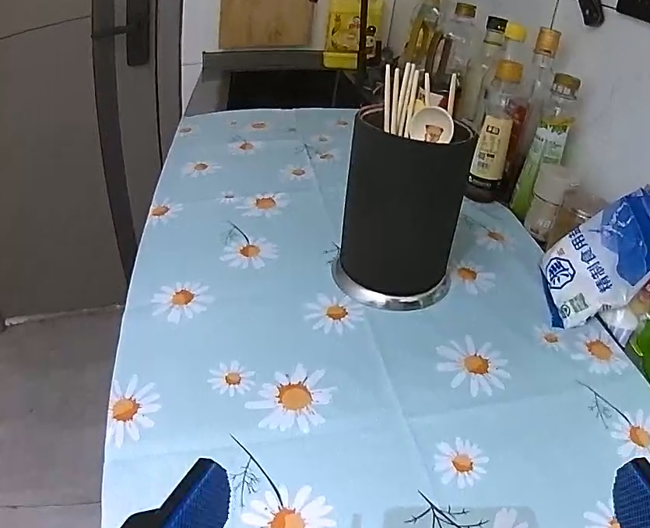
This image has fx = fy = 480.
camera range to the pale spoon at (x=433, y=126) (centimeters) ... 43.0
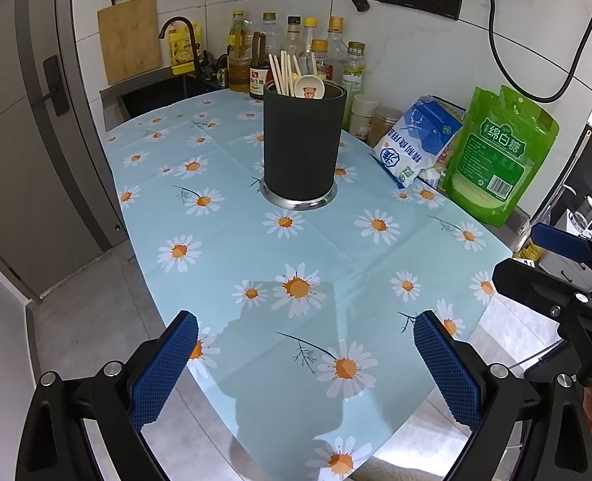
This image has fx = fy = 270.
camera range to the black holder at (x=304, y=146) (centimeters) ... 32.0
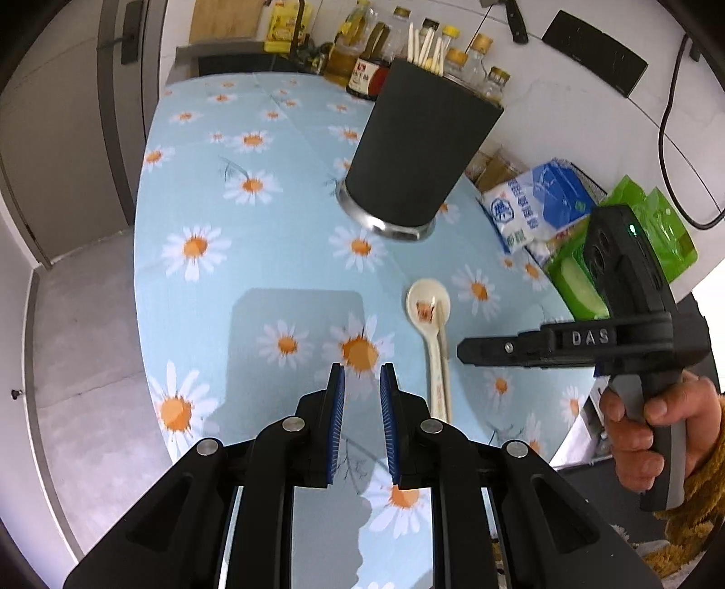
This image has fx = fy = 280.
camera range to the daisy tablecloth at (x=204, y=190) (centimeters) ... 23.4
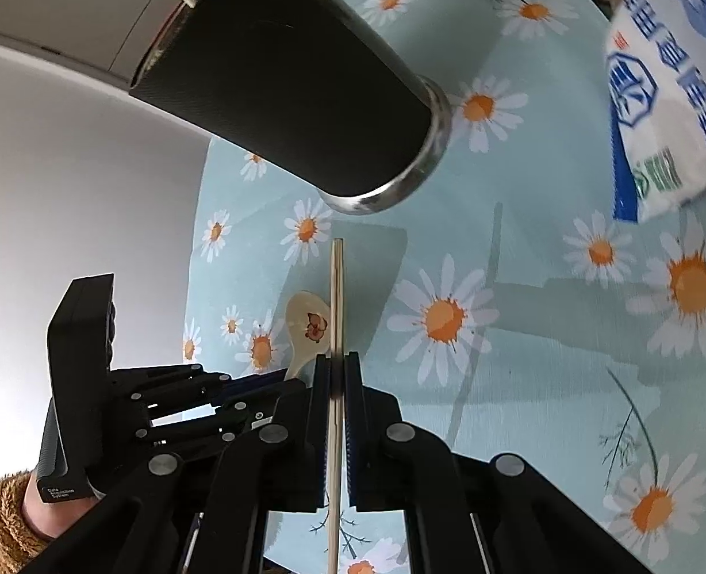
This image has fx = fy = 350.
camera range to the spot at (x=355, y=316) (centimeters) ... 22.4
